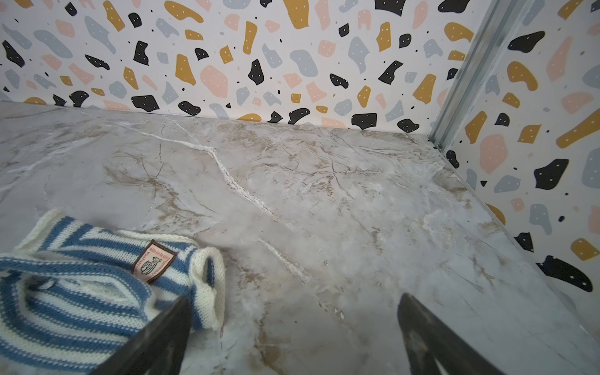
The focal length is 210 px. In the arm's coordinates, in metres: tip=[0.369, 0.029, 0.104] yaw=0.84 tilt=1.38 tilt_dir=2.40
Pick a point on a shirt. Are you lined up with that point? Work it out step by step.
Shirt: at (81, 285)
Where the gripper would land, going straight down: (285, 369)
Gap right in the picture ≈ -0.178 m
Gap up in the picture ≈ 0.052 m
Picture right, in the arm's axes = (cos(yaw), sin(yaw)) = (cos(0.84), sin(0.84)) = (0.667, 0.745)
Picture up, in the arm's axes = (-sin(yaw), cos(yaw)) = (-0.745, 0.667)
Move = gap right * picture right + gap up * picture up = -0.178 * (0.667, 0.745) + 0.052 * (-0.745, 0.667) = (-0.157, -0.098) m
New position = tip + move = (0.369, 0.029) + (-0.157, -0.098) = (0.212, -0.069) m
Distance to move = sqrt((-0.157)^2 + (-0.098)^2) = 0.185 m
Lined up (within 0.02 m)? 0.185 >= 0.02, so no
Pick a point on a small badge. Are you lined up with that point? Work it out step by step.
Small badge: at (154, 261)
Where the gripper would land, going straight down: (285, 369)
Gap right in the picture ≈ -0.126 m
Gap up in the picture ≈ 0.073 m
Picture right, in the arm's axes = (cos(yaw), sin(yaw)) = (cos(0.84), sin(0.84)) = (0.667, 0.745)
Picture up, in the arm's axes = (-sin(yaw), cos(yaw)) = (-0.745, 0.667)
Move = gap right * picture right + gap up * picture up = -0.126 * (0.667, 0.745) + 0.073 * (-0.745, 0.667) = (-0.138, -0.045) m
New position = tip + move = (0.369, 0.029) + (-0.138, -0.045) = (0.231, -0.016) m
Distance to move = sqrt((-0.138)^2 + (-0.045)^2) = 0.145 m
Lined up (within 0.02 m)? 0.145 >= 0.02, so no
